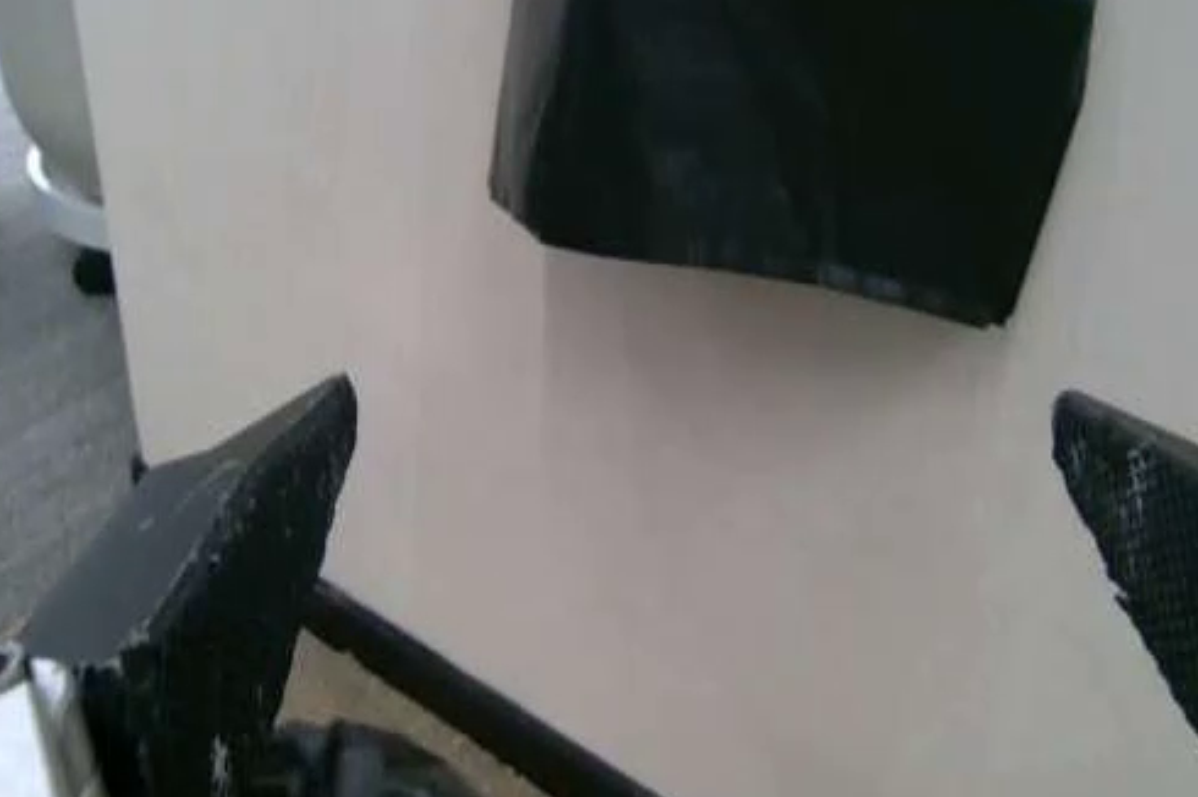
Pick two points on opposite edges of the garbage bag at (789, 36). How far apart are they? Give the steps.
Actual size ~ 25.0 cm
Endpoints: (514, 11), (1084, 64)
Size in the image = sqrt((1084 - 514)**2 + (64 - 11)**2) = 572 px
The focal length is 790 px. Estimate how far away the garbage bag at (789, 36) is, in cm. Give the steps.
Depth = focal length * actual size / size in the image = 790 * 25.0 / 572 = 34.5 cm
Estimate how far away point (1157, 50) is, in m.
0.330
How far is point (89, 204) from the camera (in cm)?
103.8
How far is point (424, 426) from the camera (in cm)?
59.8
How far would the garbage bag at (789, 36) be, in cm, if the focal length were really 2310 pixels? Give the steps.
Depth = focal length * actual size / size in the image = 2310 * 25.0 / 572 = 101.0 cm
